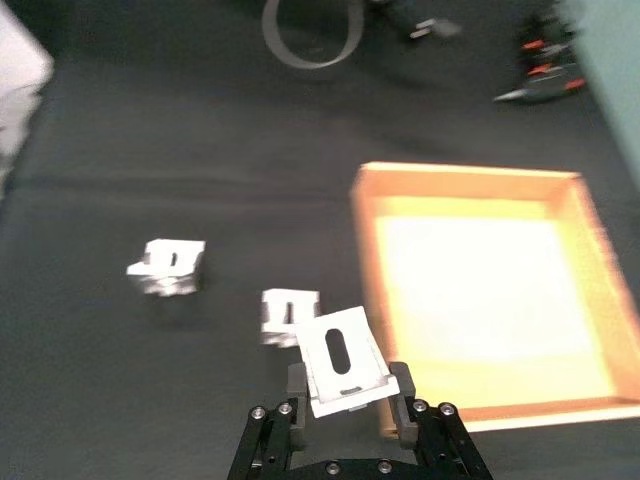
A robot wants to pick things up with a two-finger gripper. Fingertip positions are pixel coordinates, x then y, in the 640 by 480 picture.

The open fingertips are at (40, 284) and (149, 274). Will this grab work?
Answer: No

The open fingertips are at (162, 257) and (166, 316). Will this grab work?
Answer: Yes

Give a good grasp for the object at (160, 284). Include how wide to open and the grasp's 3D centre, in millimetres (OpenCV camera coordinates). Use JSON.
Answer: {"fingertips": [[168, 324], [170, 250]], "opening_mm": 54, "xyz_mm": [-105, 32, 276]}

